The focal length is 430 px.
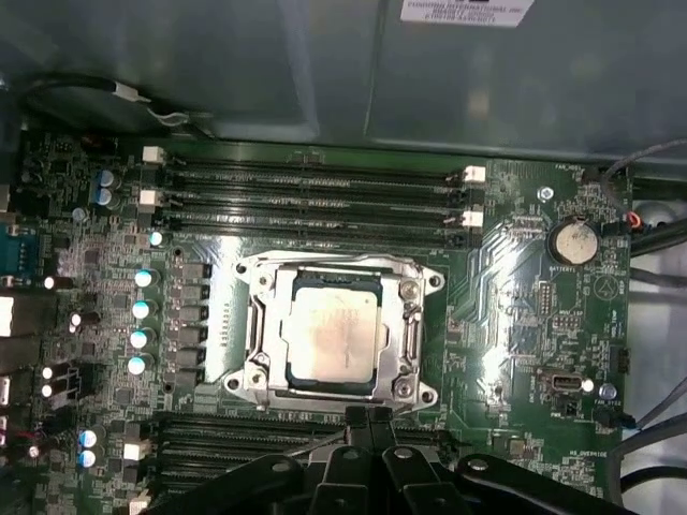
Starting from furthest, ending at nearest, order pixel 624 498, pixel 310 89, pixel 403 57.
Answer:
pixel 624 498 > pixel 310 89 > pixel 403 57

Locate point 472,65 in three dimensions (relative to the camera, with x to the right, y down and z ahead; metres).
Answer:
(0.040, -0.060, 0.129)

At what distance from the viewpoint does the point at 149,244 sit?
0.206 m

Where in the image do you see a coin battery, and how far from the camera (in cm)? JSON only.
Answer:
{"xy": [572, 239], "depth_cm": 20.2}

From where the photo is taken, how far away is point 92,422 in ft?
0.674

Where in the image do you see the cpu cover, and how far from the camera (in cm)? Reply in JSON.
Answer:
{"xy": [333, 273], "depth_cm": 20.6}

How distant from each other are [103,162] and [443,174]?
168mm

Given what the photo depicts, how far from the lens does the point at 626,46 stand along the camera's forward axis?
113 millimetres

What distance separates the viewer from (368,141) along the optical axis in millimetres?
204

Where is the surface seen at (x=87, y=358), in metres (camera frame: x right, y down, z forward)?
(-0.124, 0.047, 0.207)

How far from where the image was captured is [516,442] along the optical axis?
0.204 m

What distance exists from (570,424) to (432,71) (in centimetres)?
17.7

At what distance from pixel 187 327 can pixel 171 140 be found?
0.093 m

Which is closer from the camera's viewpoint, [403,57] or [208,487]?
[208,487]

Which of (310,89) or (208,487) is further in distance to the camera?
(310,89)

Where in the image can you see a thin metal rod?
(321, 442)

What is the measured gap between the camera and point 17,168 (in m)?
0.199

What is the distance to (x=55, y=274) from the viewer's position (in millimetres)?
208

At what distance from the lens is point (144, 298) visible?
0.207 meters
